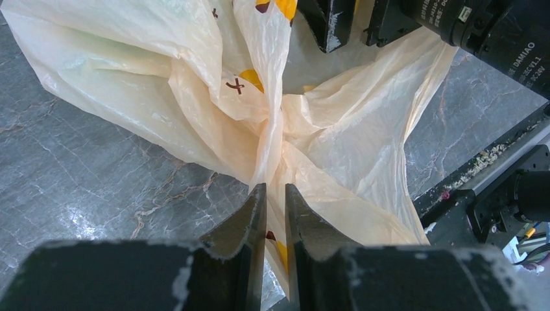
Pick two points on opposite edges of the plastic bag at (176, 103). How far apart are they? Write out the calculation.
Actual span ≈ 29.1 cm
Edges: (41, 83), (407, 138)
Apparent span = √((407 - 41)² + (138 - 83)²) = 370 px
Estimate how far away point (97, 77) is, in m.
0.170
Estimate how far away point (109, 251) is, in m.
0.033
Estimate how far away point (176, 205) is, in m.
0.198
